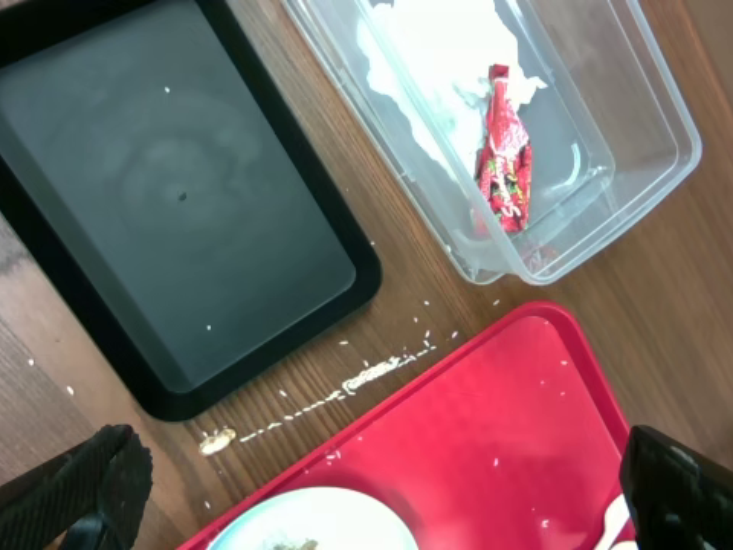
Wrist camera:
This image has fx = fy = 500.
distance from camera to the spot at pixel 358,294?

39.5 centimetres.

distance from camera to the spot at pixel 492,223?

32.1 centimetres.

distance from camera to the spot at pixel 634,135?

40.2 centimetres.

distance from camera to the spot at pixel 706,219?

49.4 centimetres.

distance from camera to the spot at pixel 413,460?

40.9 centimetres.

